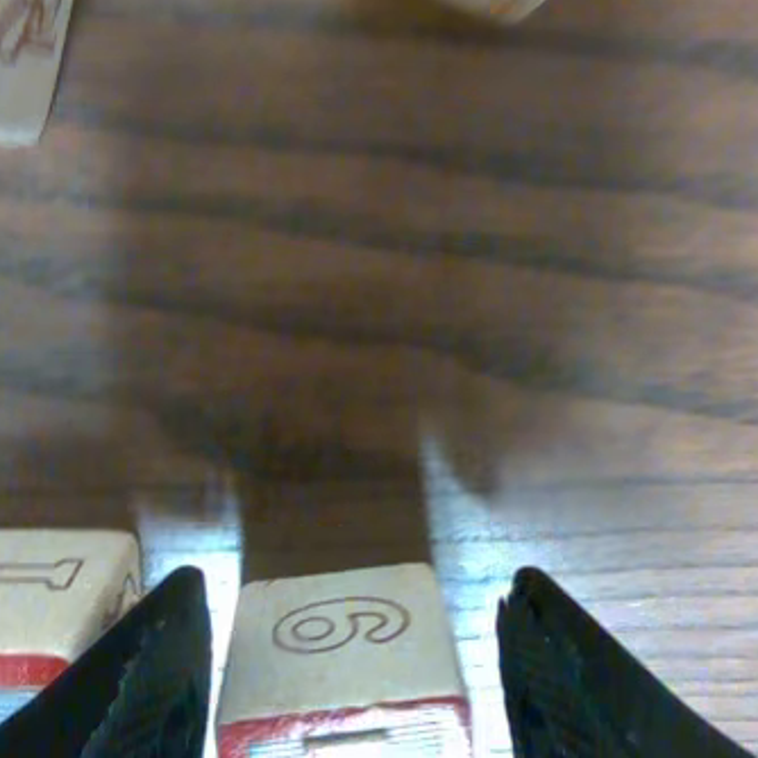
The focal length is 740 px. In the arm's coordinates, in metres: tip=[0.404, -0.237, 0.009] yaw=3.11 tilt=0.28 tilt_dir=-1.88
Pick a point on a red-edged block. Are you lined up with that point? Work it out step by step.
Red-edged block: pixel (343, 645)
Where the gripper would land: (342, 611)
Error right in the picture ≈ 0.000 m
Error up in the picture ≈ -0.003 m
Picture right, in the arm's axes = (cos(yaw), sin(yaw)) = (cos(3.11), sin(3.11)) = (-1.000, 0.032)
Picture up, in the arm's axes = (-sin(yaw), cos(yaw)) = (-0.032, -1.000)
Move = error right · picture right + error up · picture up = 0.000 · (-1.000, 0.032) + (-0.003) · (-0.032, -1.000) = (0.000, 0.003) m
New position = tip + move = (0.404, -0.237) + (0.000, 0.003) = (0.404, -0.234) m
Distance to move = √(0.000² + 0.003²) = 0.003 m
Lined up (within 0.02 m)? 0.003 < 0.02, so yes
